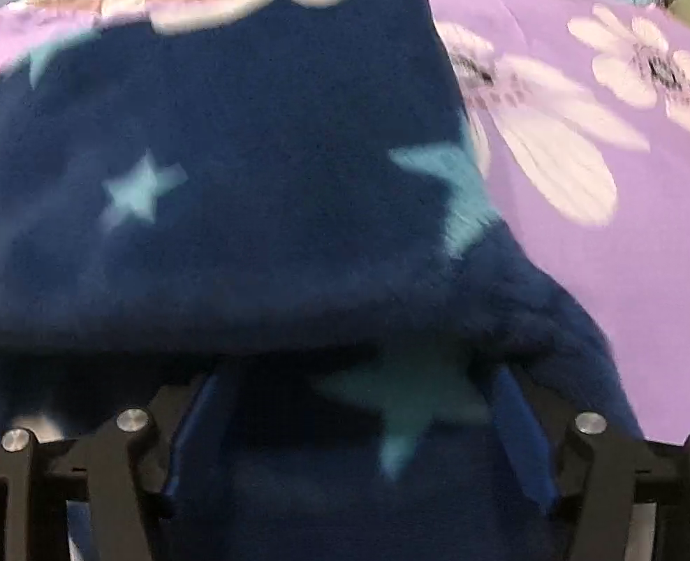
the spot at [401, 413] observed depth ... 11.2 cm
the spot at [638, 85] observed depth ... 32.4 cm
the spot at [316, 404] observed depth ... 11.5 cm
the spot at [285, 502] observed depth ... 10.0 cm
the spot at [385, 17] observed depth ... 14.9 cm
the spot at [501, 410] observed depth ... 9.6 cm
